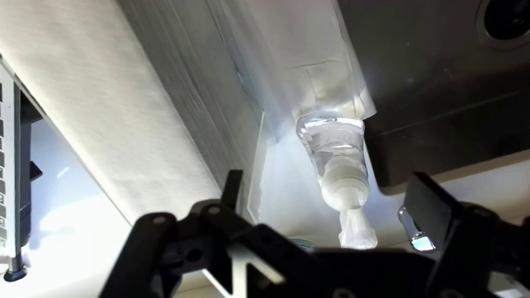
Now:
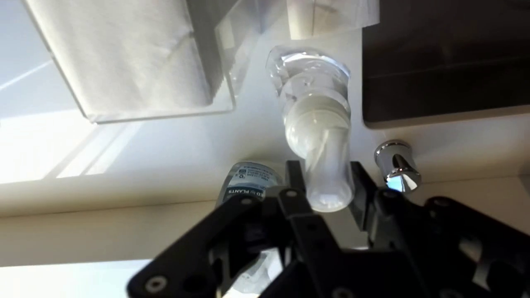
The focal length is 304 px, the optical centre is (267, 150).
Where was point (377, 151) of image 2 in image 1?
[400, 211]
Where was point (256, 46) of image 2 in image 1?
[275, 151]
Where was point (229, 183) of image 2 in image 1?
hidden
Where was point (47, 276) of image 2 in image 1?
out of view
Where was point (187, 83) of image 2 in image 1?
hidden
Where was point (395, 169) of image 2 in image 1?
[418, 232]
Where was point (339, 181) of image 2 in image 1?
moved
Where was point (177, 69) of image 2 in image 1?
hidden
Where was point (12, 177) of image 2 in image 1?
[94, 277]
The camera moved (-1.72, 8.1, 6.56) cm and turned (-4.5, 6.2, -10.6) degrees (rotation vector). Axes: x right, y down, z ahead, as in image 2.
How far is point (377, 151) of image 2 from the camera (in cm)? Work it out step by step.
Match in image 1: (400, 211)
Lens distortion: small
With the camera's turn undone = (400, 211) rotated by (4.5, -6.2, 10.6) degrees = (351, 204)
Disparity in y = 204 - 151 = 53 px
Pixels from centre = 204 - 150 = 54 px
Depth = (focal length * move down - pixels from centre * move ahead) / disparity = (304 * 8.1 - 54 * 6.56) / 53 = (2462.4 - 354.24) / 53 = 2108.16 / 53 = 39.8 cm
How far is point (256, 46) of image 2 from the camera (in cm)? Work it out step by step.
Match in image 1: (275, 151)
Lens distortion: small
With the camera's turn undone = (275, 151) rotated by (4.5, -6.2, 10.6) degrees = (244, 126)
Disparity in y = 126 - 46 = 80 px
Pixels from centre = 126 - 150 = -24 px
Depth = (focal length * move down - pixels from centre * move ahead) / disparity = (304 * 8.1 - (-24) * 6.56) / 80 = (2462.4 - (-157.44)) / 80 = 2619.84 / 80 = 32.7 cm
